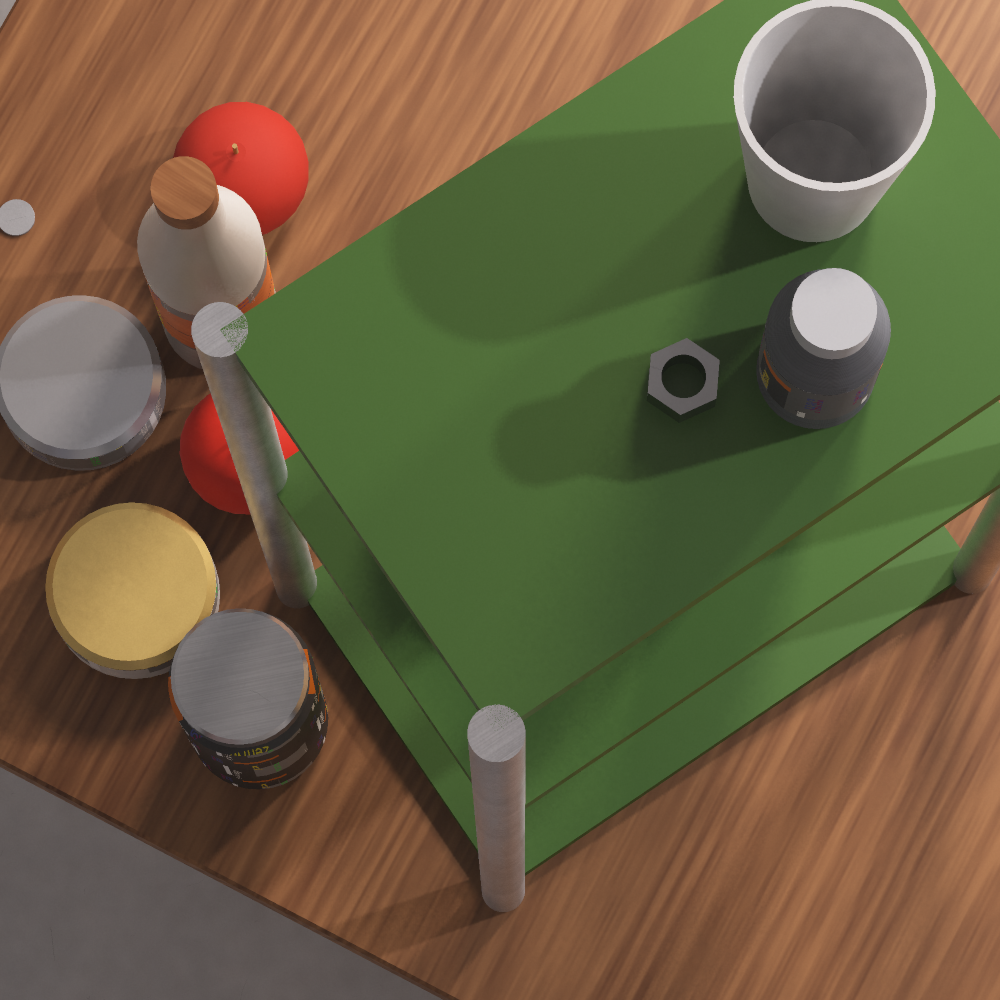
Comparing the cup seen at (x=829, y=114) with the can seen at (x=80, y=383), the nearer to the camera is the cup.
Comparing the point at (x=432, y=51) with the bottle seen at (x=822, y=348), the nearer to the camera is the bottle seen at (x=822, y=348).
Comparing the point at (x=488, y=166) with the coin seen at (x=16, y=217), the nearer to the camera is the point at (x=488, y=166).
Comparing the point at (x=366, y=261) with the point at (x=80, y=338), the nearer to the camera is the point at (x=366, y=261).
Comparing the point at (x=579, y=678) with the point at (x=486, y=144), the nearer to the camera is the point at (x=579, y=678).
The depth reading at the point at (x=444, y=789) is 2.0m.
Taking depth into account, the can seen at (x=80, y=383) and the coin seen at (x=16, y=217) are 0.1m apart.
